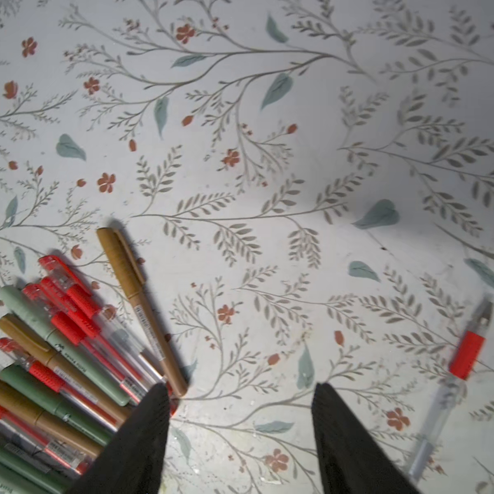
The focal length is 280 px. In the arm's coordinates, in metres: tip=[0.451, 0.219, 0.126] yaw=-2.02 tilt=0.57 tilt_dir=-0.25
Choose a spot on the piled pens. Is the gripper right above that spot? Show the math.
Piled pens: at (45, 367)
Spot straight below the gripper: (265, 330)
Gap right in the picture ~ -0.176 m
Gap up in the picture ~ -0.034 m
Picture right, in the arm's axes = (cos(yaw), sin(yaw)) = (cos(-2.02), sin(-2.02)) = (-0.434, -0.901)
Picture up, in the arm's axes = (-sin(yaw), cos(yaw)) = (0.901, -0.434)
Move = gap right * picture right + gap up * picture up = -0.176 * (-0.434, -0.901) + (-0.034) * (0.901, -0.434) = (0.046, 0.173) m
New position = tip + move = (0.451, 0.219) + (0.046, 0.173) = (0.497, 0.392) m
Length of the move = sqrt(0.046**2 + 0.173**2) = 0.179 m
Lined up (within 0.02 m)? 0.179 >= 0.02, so no
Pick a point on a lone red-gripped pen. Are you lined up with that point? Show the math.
Lone red-gripped pen: at (467, 355)
Spot straight below the gripper: (265, 330)
Gap right in the picture ~ 0.134 m
Gap up in the picture ~ -0.009 m
Picture right, in the arm's axes = (cos(yaw), sin(yaw)) = (cos(-2.02), sin(-2.02)) = (-0.434, -0.901)
Picture up, in the arm's axes = (-sin(yaw), cos(yaw)) = (0.901, -0.434)
Move = gap right * picture right + gap up * picture up = 0.134 * (-0.434, -0.901) + (-0.009) * (0.901, -0.434) = (-0.066, -0.117) m
New position = tip + move = (0.451, 0.219) + (-0.066, -0.117) = (0.385, 0.102) m
Length of the move = sqrt((-0.066)**2 + (-0.117)**2) = 0.134 m
Lined up (within 0.02 m)? 0.134 >= 0.02, so no
